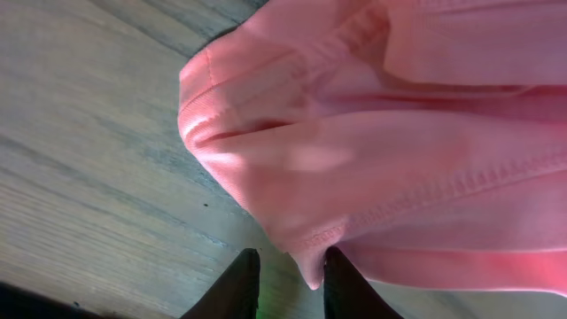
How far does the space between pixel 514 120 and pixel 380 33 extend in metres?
0.042

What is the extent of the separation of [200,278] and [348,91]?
0.127 meters

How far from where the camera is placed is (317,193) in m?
0.086

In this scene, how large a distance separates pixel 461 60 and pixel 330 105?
3.3 centimetres

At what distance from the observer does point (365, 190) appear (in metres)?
0.083

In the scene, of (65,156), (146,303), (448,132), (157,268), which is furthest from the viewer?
(146,303)

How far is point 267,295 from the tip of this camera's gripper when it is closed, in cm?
6.7

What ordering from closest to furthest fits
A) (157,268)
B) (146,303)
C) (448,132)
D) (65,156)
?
1. (448,132)
2. (65,156)
3. (157,268)
4. (146,303)

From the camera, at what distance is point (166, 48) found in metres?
0.086

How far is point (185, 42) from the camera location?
0.084m

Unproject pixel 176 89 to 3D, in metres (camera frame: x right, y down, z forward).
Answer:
(-0.036, -0.023, 0.093)

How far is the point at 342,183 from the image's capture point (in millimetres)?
83

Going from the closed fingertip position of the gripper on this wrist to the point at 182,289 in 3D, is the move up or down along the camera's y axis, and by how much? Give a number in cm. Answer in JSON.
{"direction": "down", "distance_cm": 3.9}

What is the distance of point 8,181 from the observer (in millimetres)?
132

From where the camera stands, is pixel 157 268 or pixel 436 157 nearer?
pixel 436 157

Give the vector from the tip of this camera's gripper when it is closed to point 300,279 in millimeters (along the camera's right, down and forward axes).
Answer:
(8, 24, 42)

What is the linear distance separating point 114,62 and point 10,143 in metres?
0.070

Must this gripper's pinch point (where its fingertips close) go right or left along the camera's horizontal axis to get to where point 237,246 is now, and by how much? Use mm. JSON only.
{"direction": "left", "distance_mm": 21}

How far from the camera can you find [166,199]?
12.2 cm

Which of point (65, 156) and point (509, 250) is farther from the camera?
point (65, 156)

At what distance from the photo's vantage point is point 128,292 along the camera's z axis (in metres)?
0.172

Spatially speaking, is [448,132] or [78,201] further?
[78,201]

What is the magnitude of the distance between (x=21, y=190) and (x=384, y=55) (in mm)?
166

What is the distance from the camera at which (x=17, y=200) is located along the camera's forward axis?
0.455 feet

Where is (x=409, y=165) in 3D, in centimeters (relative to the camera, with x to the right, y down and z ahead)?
(3.4, 0.1, 7.9)

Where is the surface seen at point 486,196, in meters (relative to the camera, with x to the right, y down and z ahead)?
(0.058, 0.010, 0.082)

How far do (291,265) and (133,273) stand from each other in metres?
0.093
